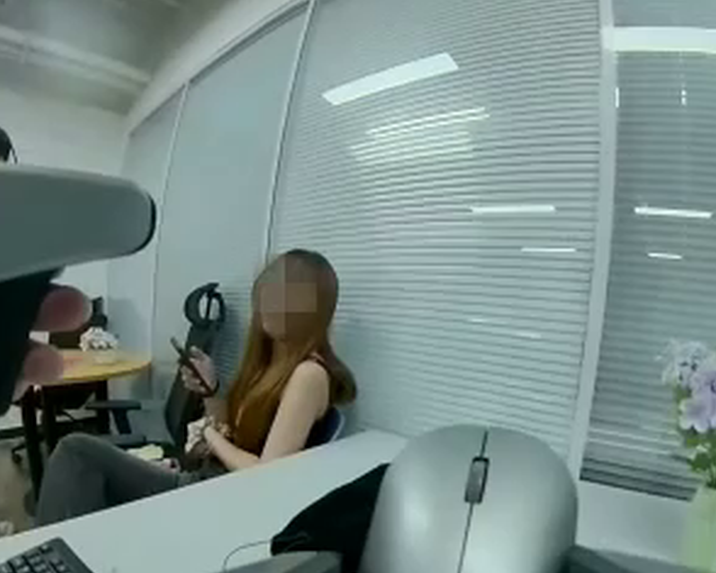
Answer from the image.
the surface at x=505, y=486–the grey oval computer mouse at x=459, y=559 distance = 2.3 centimetres
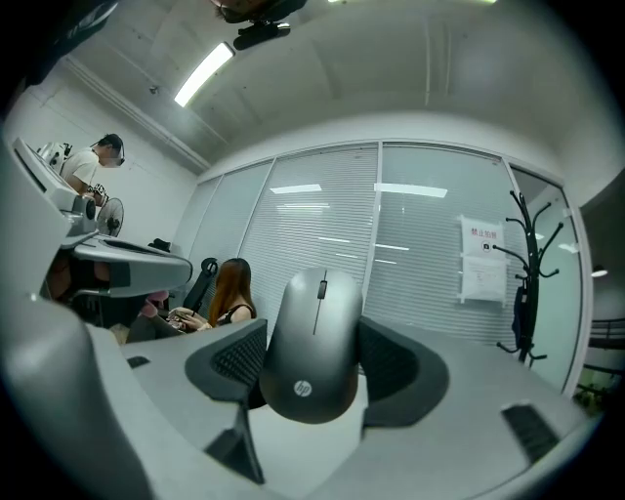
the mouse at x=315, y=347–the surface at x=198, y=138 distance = 356.0 centimetres
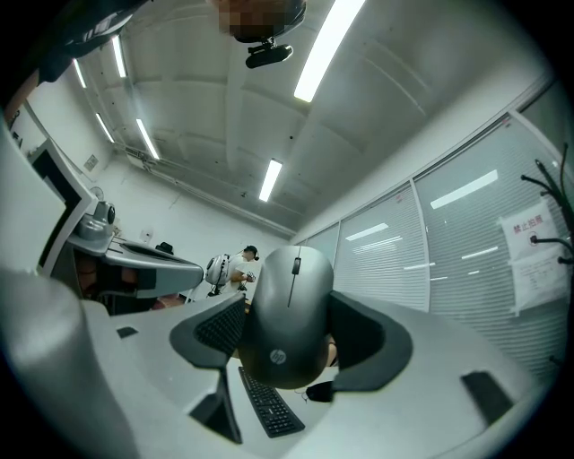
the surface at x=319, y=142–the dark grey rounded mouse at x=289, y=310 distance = 247.6 centimetres
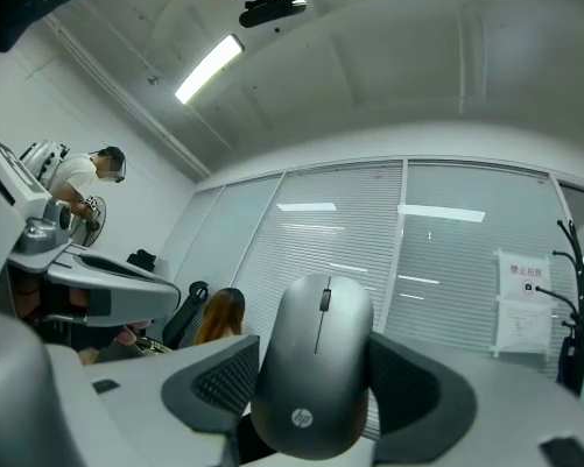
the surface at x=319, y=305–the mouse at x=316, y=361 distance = 2.9 centimetres
